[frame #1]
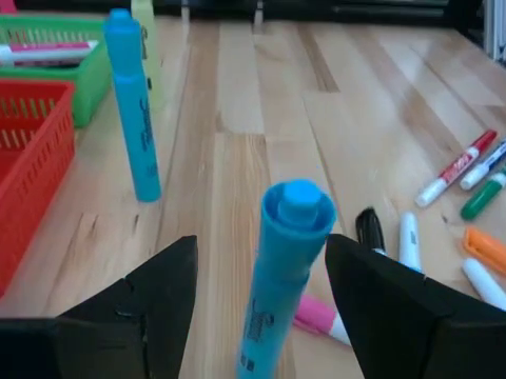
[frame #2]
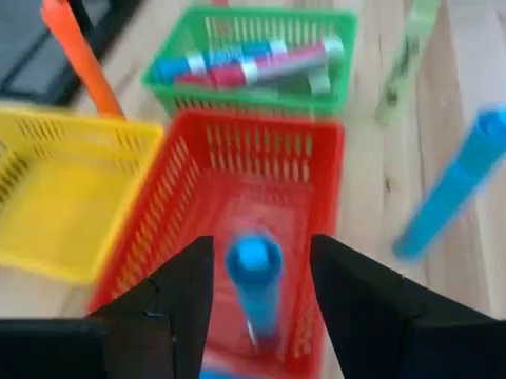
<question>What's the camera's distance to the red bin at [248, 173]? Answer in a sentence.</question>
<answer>It's about 26.5 centimetres away.</answer>
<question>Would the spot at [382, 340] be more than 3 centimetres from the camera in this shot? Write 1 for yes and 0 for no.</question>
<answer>1</answer>
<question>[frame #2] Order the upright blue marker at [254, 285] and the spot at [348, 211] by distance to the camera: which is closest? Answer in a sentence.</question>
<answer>The upright blue marker at [254, 285] is the nearer one.</answer>
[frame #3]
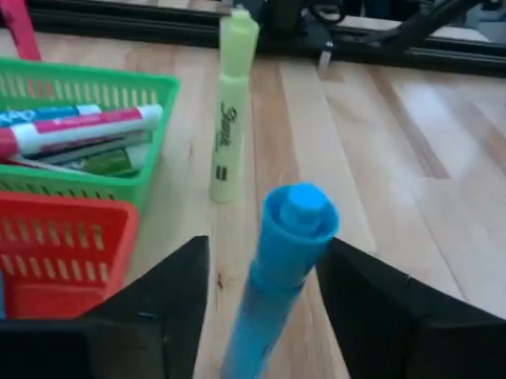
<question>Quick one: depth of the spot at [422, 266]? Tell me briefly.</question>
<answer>22.2 centimetres, roughly.</answer>
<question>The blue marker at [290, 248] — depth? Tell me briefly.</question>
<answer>7.9 centimetres from the camera.</answer>
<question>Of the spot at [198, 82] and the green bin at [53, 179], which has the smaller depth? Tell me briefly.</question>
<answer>Should be the green bin at [53, 179].</answer>
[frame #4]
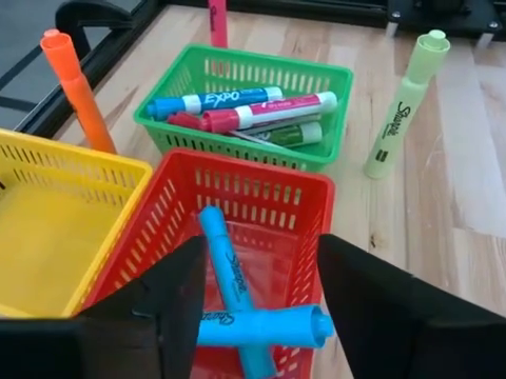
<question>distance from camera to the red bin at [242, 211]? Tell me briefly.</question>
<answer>Around 25.3 centimetres.</answer>
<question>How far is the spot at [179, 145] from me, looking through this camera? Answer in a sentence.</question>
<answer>It's 26.4 centimetres away.</answer>
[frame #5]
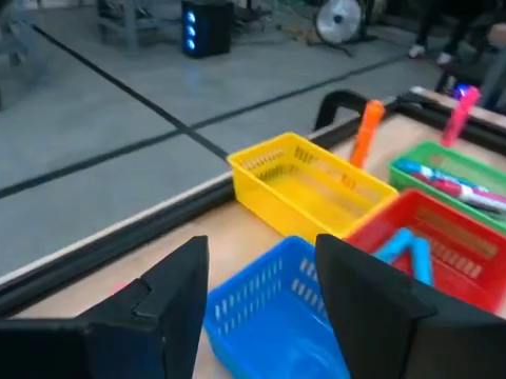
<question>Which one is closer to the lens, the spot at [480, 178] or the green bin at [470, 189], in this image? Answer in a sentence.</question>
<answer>That would be the green bin at [470, 189].</answer>
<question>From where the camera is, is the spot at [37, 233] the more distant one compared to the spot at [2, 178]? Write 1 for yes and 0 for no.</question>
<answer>0</answer>
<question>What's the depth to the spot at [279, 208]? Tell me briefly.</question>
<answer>Maybe 33.9 centimetres.</answer>
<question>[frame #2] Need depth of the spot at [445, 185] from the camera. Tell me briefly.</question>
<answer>Somewhere near 16.4 centimetres.</answer>
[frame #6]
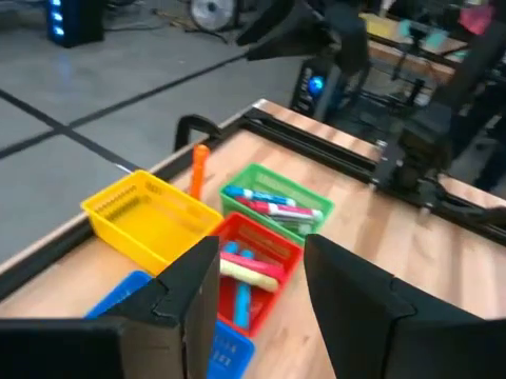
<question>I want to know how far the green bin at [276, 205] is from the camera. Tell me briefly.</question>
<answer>Approximately 50.3 centimetres.</answer>
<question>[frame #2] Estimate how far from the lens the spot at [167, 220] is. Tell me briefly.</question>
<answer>22.4 centimetres from the camera.</answer>
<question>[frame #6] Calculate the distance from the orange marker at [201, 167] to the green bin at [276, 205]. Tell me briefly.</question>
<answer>roughly 12.3 centimetres</answer>
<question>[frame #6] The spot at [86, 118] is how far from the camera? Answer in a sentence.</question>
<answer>It's roughly 220.7 centimetres from the lens.</answer>
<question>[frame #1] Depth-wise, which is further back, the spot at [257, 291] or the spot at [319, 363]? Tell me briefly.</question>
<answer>the spot at [319, 363]</answer>
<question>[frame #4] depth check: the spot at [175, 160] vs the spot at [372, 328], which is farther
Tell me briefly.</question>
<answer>Probably the spot at [175, 160].</answer>
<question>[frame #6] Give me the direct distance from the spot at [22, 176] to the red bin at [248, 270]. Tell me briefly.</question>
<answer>approx 172.8 centimetres</answer>
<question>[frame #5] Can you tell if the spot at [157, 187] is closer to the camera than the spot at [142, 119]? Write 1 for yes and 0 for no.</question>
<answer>1</answer>
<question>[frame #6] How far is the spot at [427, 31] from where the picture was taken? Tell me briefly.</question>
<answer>Around 163.3 centimetres.</answer>
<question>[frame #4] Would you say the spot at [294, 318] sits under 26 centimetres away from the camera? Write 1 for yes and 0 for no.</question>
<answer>1</answer>
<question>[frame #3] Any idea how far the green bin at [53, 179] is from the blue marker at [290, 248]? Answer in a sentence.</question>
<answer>They're about 13.2 centimetres apart.</answer>
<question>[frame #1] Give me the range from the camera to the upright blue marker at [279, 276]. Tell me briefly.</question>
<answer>About 9.2 centimetres from the camera.</answer>
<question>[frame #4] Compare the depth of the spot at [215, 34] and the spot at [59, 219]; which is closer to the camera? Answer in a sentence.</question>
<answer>It looks like the spot at [59, 219] is nearer.</answer>
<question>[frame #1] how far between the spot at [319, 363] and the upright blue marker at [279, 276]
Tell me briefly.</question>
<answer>~10.3 centimetres</answer>
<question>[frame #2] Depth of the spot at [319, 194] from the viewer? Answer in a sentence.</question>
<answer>The depth is 22.3 centimetres.</answer>
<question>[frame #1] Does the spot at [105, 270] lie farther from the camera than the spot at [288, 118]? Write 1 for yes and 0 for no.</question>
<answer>0</answer>
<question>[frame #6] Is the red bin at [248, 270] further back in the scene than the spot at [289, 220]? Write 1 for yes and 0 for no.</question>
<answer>0</answer>
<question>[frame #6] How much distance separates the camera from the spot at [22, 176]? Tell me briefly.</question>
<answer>Around 167.8 centimetres.</answer>
